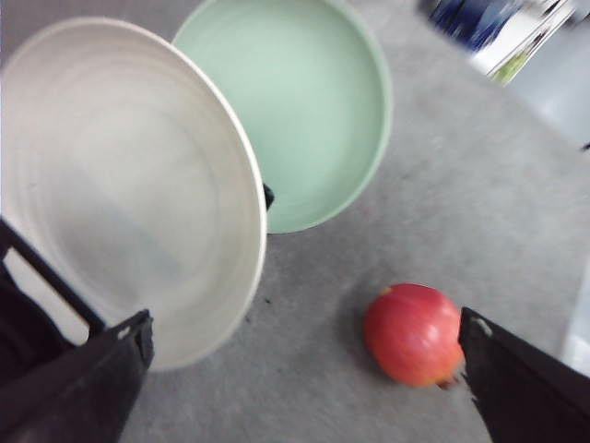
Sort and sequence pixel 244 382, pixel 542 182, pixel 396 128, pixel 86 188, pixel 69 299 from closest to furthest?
pixel 69 299 < pixel 86 188 < pixel 244 382 < pixel 396 128 < pixel 542 182

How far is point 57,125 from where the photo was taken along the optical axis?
0.269 metres

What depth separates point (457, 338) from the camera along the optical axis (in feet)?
0.393

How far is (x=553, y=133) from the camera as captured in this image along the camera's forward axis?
2.419 ft

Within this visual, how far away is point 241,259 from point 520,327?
1.179 feet

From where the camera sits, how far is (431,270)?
458 millimetres

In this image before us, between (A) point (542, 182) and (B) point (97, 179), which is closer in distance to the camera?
(B) point (97, 179)

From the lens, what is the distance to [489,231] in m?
0.530

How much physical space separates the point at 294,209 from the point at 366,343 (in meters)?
0.139

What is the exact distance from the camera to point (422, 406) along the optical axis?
368 mm

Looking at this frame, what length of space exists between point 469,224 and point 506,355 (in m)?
0.455

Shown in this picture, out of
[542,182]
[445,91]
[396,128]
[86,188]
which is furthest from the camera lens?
[445,91]

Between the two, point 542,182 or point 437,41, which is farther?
point 437,41

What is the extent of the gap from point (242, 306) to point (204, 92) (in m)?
0.121

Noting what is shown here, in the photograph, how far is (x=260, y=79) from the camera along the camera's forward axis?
1.194 feet

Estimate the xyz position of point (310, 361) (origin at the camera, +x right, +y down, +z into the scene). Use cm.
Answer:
(0.3, 11.8, 35.3)

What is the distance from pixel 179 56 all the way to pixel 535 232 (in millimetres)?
513

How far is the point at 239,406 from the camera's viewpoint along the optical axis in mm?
310

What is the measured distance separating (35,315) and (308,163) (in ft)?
0.750

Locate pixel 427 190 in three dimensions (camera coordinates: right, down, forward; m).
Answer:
(0.152, -0.038, 0.530)

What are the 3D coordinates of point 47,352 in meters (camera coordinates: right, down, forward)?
(-0.171, 0.087, 0.277)

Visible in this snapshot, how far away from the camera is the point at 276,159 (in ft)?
1.208

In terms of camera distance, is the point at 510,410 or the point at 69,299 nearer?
the point at 510,410
